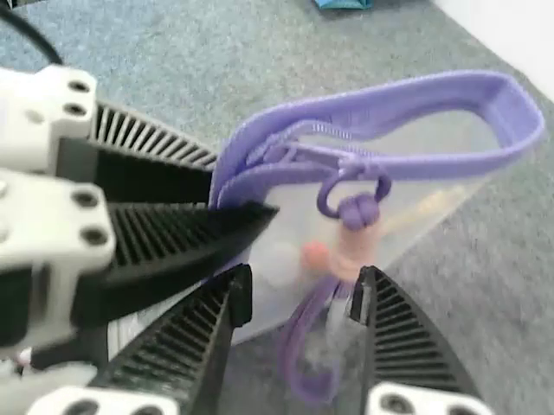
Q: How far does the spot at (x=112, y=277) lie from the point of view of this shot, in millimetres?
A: 84
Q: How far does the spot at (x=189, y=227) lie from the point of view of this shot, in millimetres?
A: 111
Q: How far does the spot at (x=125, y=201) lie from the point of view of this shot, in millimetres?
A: 125
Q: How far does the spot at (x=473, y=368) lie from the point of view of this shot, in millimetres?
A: 293
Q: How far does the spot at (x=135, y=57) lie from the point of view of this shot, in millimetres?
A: 449
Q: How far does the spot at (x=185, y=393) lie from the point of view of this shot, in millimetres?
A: 78
